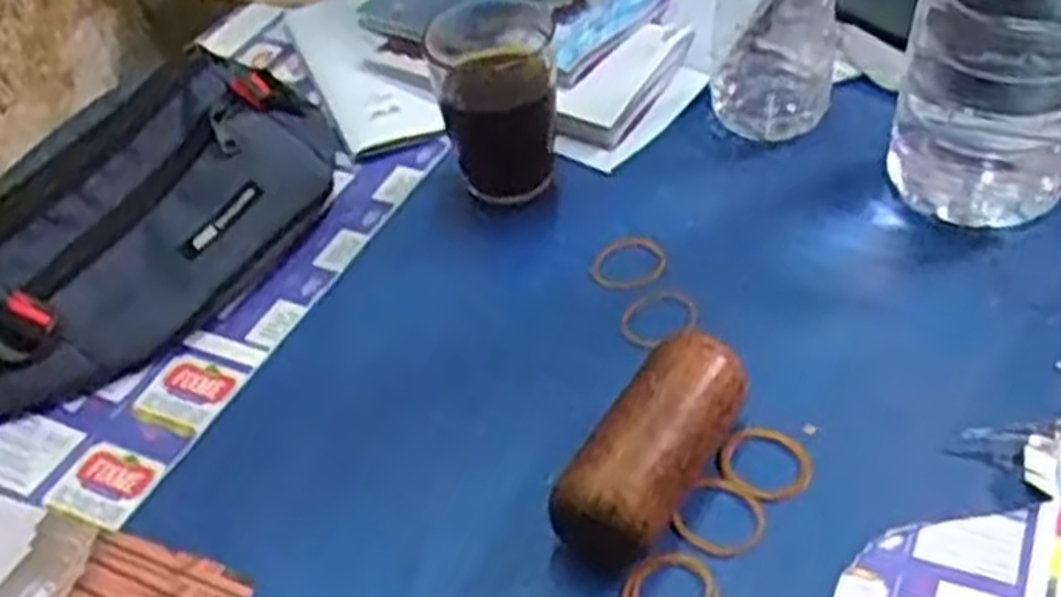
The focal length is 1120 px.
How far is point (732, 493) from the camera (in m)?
0.434
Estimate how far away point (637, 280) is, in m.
0.547
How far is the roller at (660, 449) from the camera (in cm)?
43.6
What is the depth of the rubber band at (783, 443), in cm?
45.4
